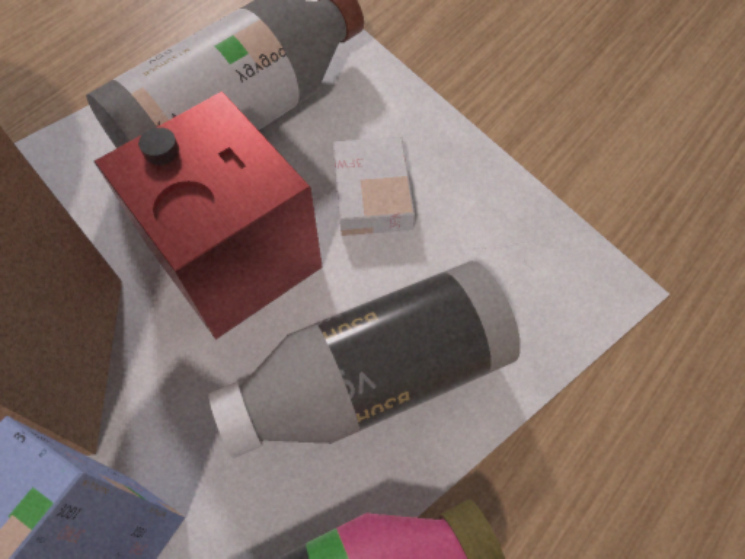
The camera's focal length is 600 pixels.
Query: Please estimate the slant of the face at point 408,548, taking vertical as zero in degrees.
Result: 53
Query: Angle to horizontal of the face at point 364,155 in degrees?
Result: 0
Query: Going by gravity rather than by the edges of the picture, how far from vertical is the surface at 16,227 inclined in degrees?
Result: 0
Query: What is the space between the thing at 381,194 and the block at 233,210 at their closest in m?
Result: 0.020
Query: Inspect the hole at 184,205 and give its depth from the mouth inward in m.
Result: 0.004
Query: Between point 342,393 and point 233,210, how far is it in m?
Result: 0.090
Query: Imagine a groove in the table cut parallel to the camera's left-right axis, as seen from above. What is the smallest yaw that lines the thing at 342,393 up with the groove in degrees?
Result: 24
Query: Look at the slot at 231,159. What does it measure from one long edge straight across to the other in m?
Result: 0.006
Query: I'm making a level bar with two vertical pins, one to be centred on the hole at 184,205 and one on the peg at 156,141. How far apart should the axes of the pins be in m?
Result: 0.033
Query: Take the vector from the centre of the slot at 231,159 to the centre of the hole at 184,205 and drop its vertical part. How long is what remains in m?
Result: 0.030
